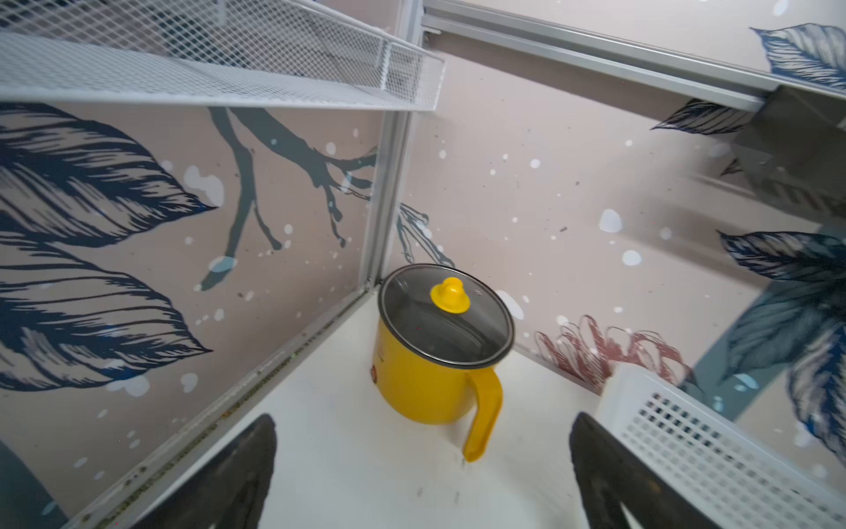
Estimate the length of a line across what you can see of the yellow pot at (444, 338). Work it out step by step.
Actual size ≈ 13.7 cm
Opposite edges: (375, 349), (493, 370)
Size in the image = √((493 - 375)² + (370 - 349)²) = 120 px
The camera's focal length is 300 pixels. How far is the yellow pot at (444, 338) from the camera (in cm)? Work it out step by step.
Depth = focal length × actual size / size in the image = 300 × 13.7 / 120 = 34.2 cm
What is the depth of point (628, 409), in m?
0.401
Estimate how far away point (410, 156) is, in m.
0.516
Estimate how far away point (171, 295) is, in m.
0.278
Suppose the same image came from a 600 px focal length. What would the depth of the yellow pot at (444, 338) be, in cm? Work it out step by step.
Depth = focal length × actual size / size in the image = 600 × 13.7 / 120 = 68.5 cm
